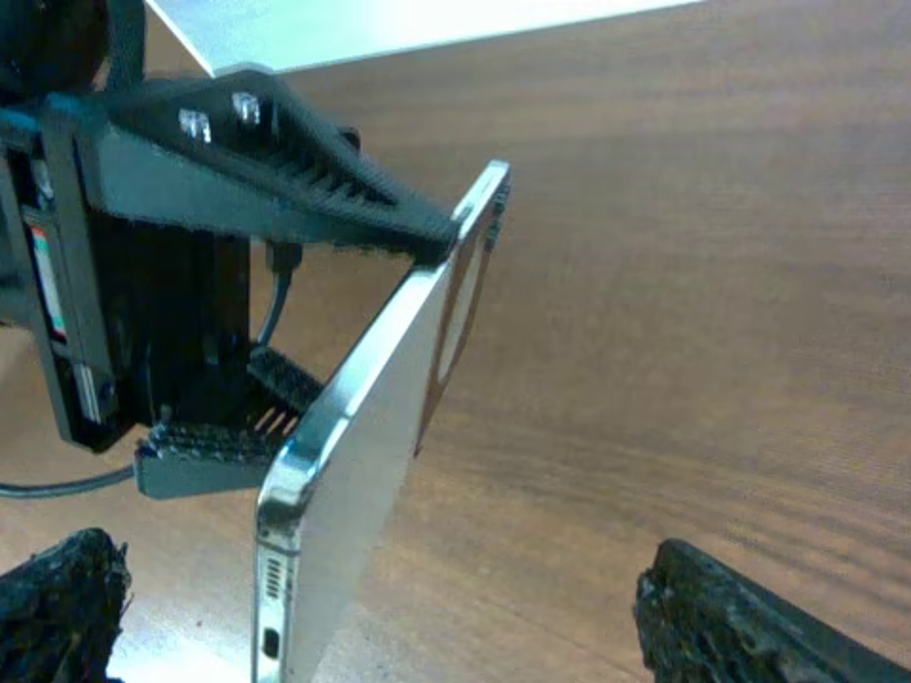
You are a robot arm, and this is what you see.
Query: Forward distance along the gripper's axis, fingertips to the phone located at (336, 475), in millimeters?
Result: 8 millimeters.
